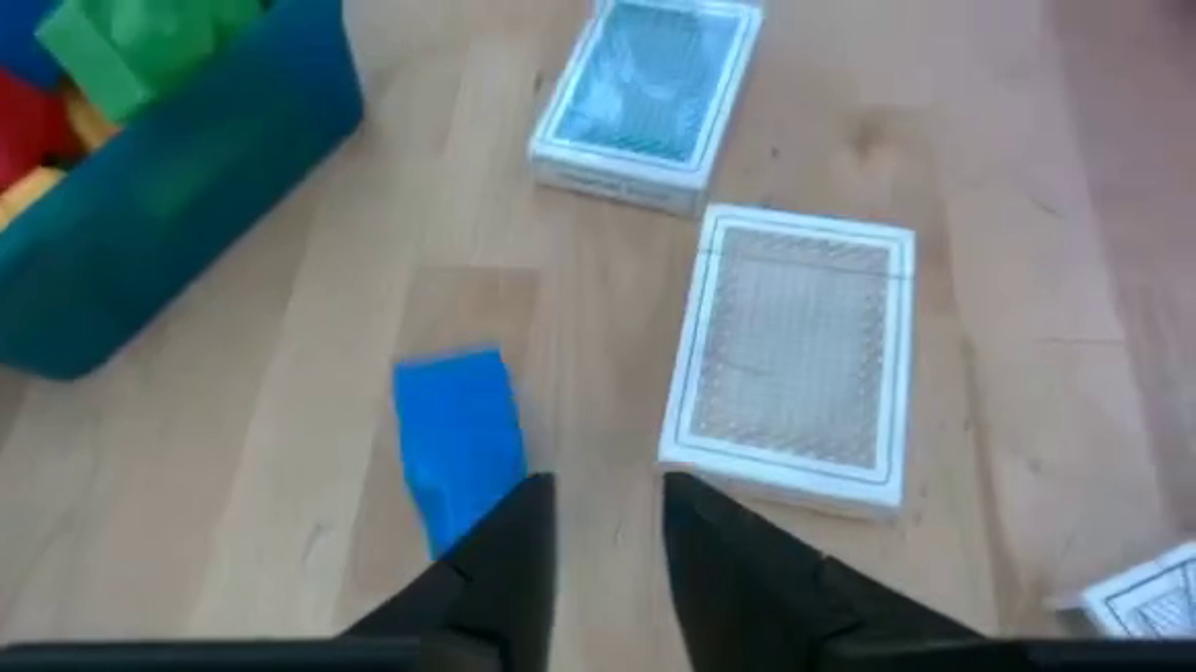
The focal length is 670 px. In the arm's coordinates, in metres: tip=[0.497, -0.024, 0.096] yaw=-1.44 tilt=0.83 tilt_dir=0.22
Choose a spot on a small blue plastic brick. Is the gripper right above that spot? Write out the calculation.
Small blue plastic brick: pixel (458, 442)
Spot straight below the gripper: (610, 593)
Gap right in the image ≈ -0.038 m
Gap up in the image ≈ 0.032 m
Image right, in the arm's axes = (cos(yaw), sin(yaw)) = (cos(-1.44), sin(-1.44)) = (0.130, -0.991)
Image up, in the arm's axes = (-sin(yaw), cos(yaw)) = (0.991, 0.130)
Move = gap right × image right + gap up × image up = -0.038 × (0.130, -0.991) + 0.032 × (0.991, 0.130) = (0.027, 0.042) m
Goal = tip + move = (0.497, -0.024) + (0.027, 0.042) = (0.524, 0.018) m
Length of the move = √(0.027² + 0.042²) = 0.050 m
Lined up (within 0.02 m)? 0.050 ≥ 0.02, so no
